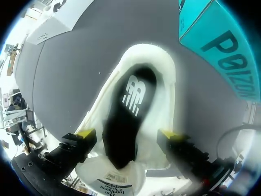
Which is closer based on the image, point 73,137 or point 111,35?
point 73,137

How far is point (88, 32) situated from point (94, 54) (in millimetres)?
85

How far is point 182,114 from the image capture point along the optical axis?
16.5 cm

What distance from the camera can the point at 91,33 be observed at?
16.4cm

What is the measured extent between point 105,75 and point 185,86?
17.5 centimetres

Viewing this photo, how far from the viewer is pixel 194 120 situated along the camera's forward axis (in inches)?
6.39

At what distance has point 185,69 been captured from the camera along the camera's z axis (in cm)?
15.2

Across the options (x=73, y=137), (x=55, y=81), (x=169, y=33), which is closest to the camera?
(x=73, y=137)

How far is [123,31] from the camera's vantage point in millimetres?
156

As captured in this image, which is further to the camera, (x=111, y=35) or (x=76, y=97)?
(x=76, y=97)

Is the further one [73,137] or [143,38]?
[143,38]

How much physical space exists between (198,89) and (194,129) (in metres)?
0.10

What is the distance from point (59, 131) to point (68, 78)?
7.40 inches

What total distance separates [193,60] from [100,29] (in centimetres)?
24.2

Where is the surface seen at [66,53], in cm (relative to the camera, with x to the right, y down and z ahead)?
(-18.1, -13.4, 17.8)

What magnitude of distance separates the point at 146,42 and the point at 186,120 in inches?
7.93

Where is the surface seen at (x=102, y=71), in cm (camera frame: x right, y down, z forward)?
(-5.5, -5.8, 17.3)

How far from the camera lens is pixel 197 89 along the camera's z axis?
153mm

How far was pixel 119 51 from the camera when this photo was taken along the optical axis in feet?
0.54

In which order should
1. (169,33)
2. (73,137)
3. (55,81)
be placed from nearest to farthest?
(73,137), (169,33), (55,81)

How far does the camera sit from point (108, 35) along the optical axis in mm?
160

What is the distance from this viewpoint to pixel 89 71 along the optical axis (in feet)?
0.58

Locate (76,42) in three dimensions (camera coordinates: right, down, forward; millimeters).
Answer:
(-145, -161, 171)
